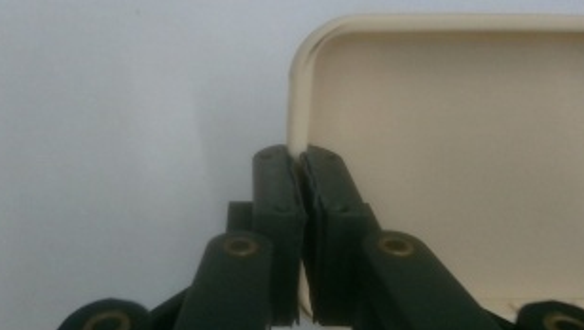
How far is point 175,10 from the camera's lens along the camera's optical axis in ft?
0.597

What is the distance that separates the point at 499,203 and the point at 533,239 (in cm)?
1.3

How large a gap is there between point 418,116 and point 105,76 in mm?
130

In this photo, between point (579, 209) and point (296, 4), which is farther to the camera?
point (296, 4)

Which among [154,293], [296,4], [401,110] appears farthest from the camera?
[296,4]

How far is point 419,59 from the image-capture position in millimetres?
99

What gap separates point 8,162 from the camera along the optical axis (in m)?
0.150

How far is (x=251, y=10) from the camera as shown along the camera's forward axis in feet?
0.617

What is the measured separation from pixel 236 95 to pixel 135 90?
0.139ft

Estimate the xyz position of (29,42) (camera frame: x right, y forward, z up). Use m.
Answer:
(-0.113, 0.166, 0.053)

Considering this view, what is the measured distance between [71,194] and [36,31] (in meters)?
0.077

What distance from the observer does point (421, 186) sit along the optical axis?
102 mm

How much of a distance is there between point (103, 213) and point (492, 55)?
0.443 ft

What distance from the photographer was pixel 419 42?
99mm

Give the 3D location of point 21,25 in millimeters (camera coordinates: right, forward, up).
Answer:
(-118, 167, 61)

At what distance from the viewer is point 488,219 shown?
0.102 m

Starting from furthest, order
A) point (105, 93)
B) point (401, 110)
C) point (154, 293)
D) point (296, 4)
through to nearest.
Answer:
1. point (296, 4)
2. point (105, 93)
3. point (154, 293)
4. point (401, 110)

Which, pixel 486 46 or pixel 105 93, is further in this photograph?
pixel 105 93

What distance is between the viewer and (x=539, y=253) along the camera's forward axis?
0.346ft

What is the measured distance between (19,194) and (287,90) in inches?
4.48

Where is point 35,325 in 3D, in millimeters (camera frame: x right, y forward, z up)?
(-88, 135, -55)

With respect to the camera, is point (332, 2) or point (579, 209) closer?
point (579, 209)

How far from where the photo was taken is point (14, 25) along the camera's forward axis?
0.167m
